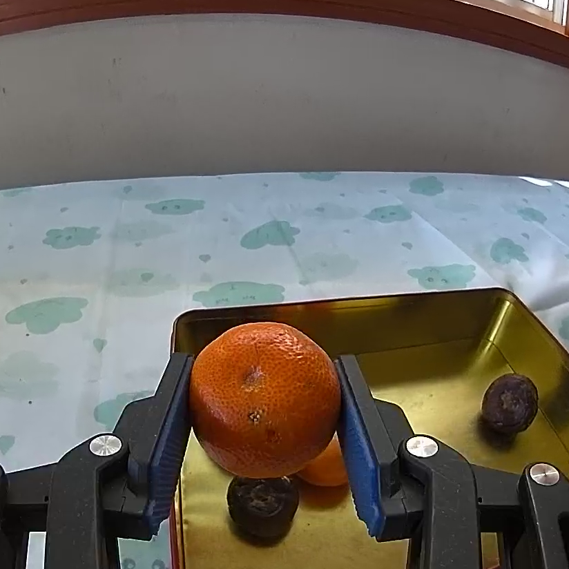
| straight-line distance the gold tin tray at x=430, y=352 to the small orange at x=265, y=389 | 23 centimetres. |
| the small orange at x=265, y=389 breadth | 4 centimetres. |
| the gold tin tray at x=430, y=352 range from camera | 29 centimetres. |
